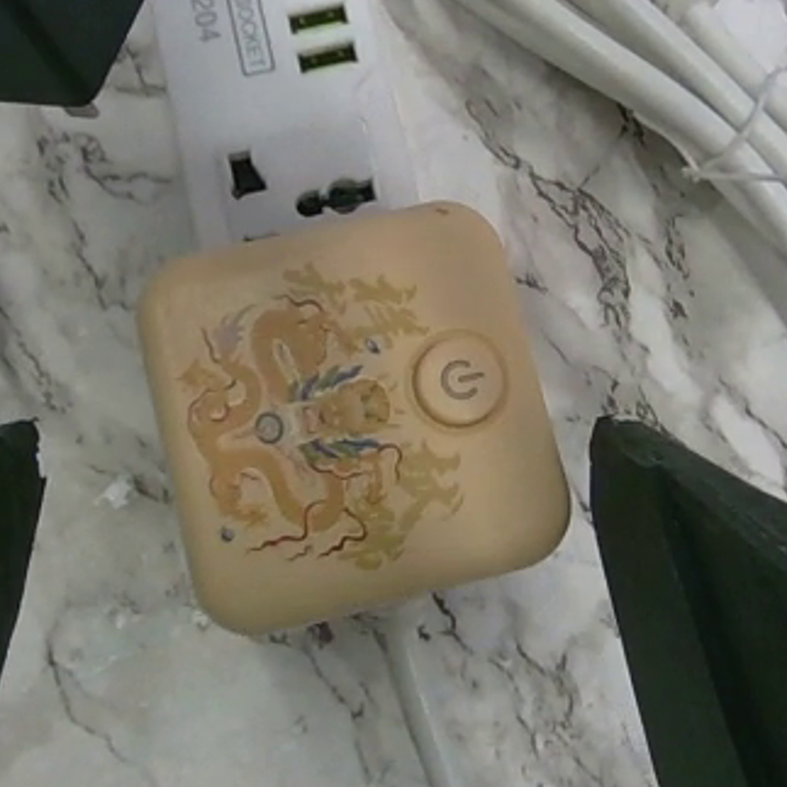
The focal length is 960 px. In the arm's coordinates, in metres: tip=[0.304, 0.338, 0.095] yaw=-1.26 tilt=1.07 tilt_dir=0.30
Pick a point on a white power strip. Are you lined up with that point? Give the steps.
White power strip: at (286, 115)
Going straight down, the gripper lands at: (318, 448)
Gap right in the image ≈ -0.008 m
Gap up in the image ≈ 0.076 m
Image right, in the arm's axes = (cos(yaw), sin(yaw)) = (cos(-1.26), sin(-1.26)) = (0.306, -0.952)
Image up, in the arm's axes = (-sin(yaw), cos(yaw)) = (0.952, 0.306)
Move = gap right × image right + gap up × image up = -0.008 × (0.306, -0.952) + 0.076 × (0.952, 0.306) = (0.070, 0.031) m
New position = tip + move = (0.304, 0.338) + (0.070, 0.031) = (0.374, 0.369) m
Length of the move = √(0.070² + 0.031²) = 0.077 m
Lined up (within 0.02 m)? 0.077 ≥ 0.02, so no
